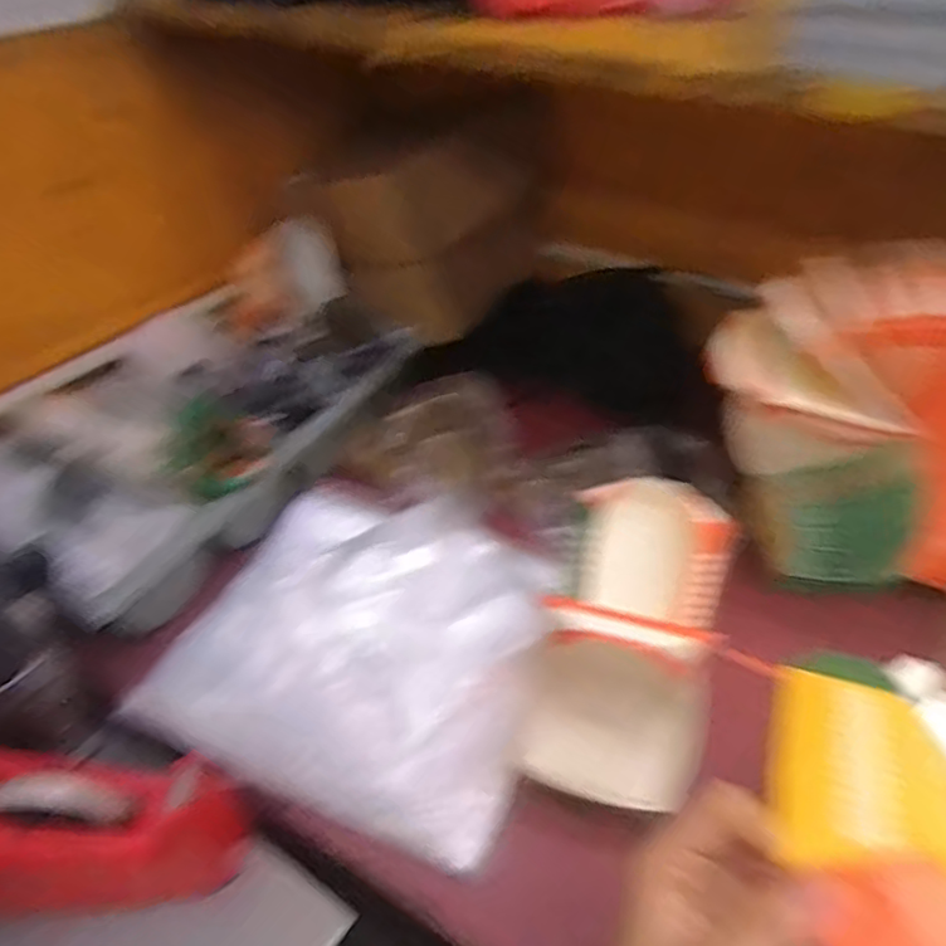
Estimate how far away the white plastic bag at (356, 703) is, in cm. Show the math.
Endpoints: (145, 675), (501, 828)
Physical size ≈ 34.0 cm
Size in the image = √((501 − 145)² + (828 − 675)²) = 387 px
Focal length ≈ 720 px
Distance = focal length × physical size ÷ size in the image = 720 × 34.0 ÷ 387 = 63.3 cm
